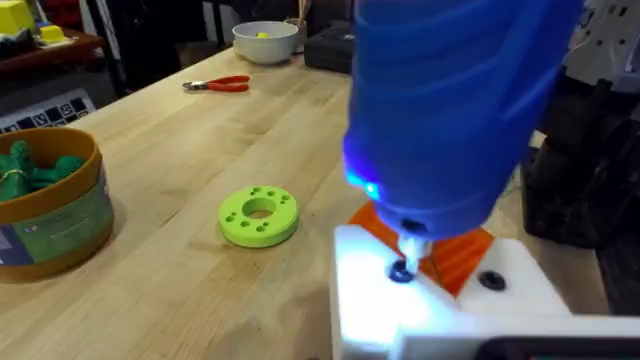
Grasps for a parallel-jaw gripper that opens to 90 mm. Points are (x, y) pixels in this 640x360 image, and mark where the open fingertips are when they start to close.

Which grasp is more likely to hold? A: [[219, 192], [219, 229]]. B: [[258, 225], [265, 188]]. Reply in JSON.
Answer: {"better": "B", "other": "finger_hits_object"}

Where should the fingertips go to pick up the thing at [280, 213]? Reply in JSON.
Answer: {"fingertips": [[244, 260], [259, 216]]}

